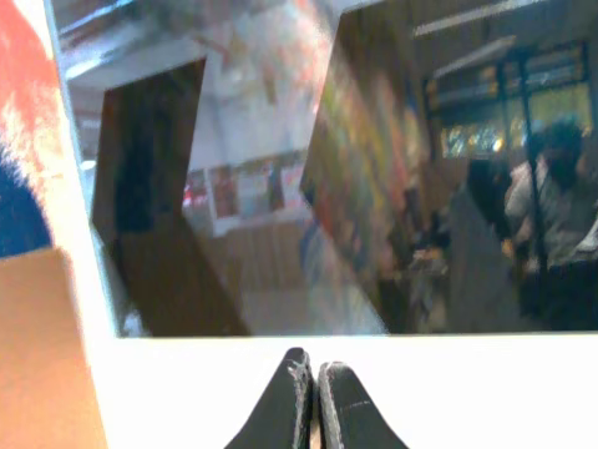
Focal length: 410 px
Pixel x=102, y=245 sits 72.5 centimetres from the camera.
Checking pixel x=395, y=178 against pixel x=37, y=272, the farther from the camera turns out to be pixel x=37, y=272.
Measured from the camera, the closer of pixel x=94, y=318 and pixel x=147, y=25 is pixel x=147, y=25.
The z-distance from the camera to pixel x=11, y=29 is 64.0 centimetres.
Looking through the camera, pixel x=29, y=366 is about 62.0 centimetres away.
